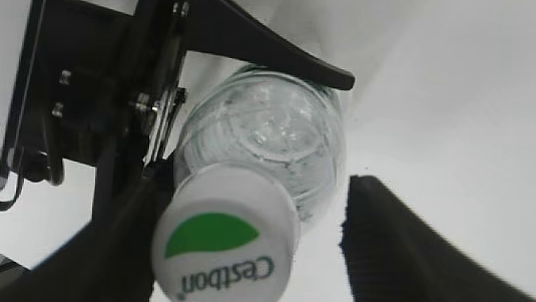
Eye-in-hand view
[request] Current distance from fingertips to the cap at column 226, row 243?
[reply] 1.6 cm
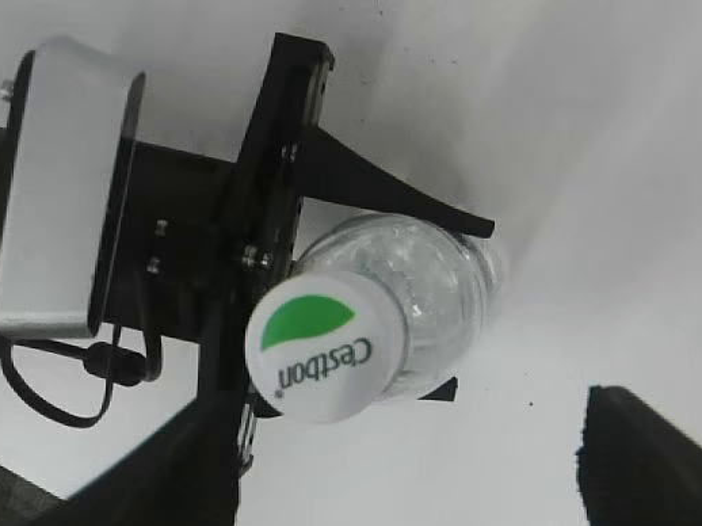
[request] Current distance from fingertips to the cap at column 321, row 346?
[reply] 3.4 cm
